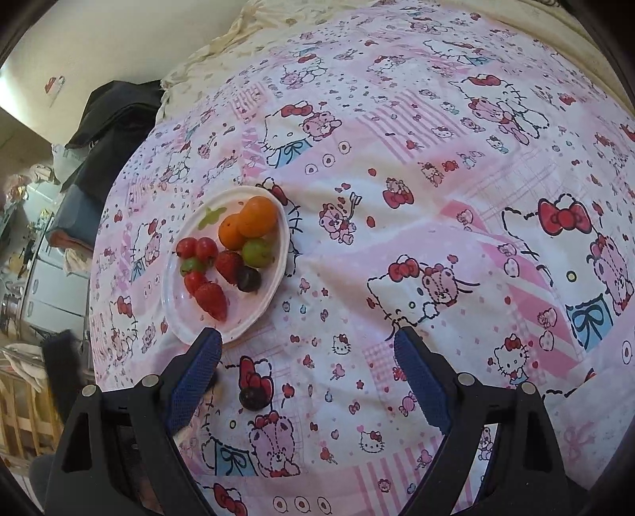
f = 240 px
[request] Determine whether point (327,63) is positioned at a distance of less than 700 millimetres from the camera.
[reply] Yes
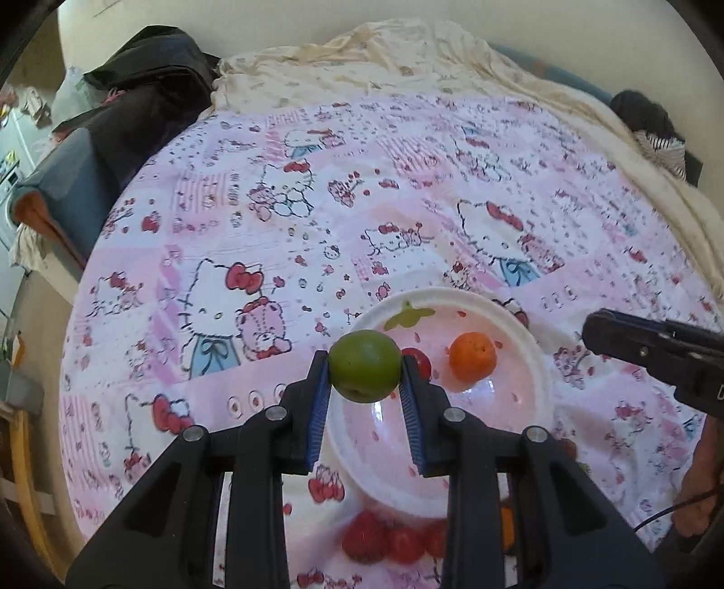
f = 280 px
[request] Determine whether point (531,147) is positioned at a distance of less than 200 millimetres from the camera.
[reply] No
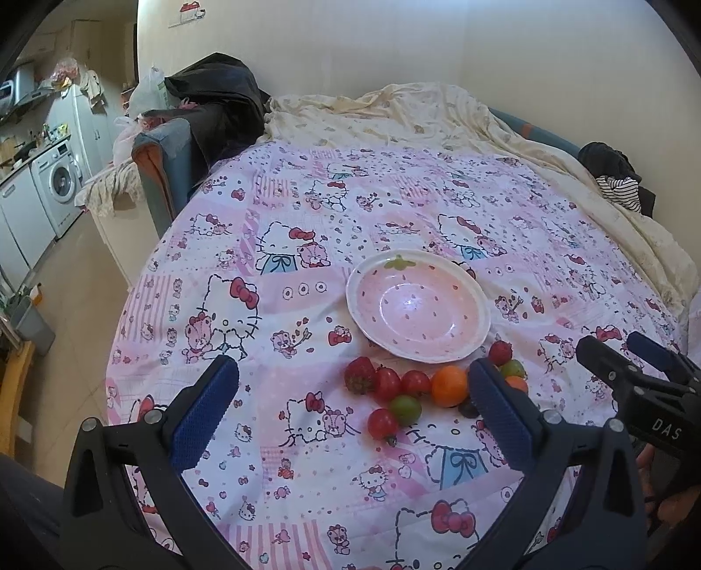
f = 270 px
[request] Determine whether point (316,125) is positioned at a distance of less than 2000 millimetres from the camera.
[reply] Yes
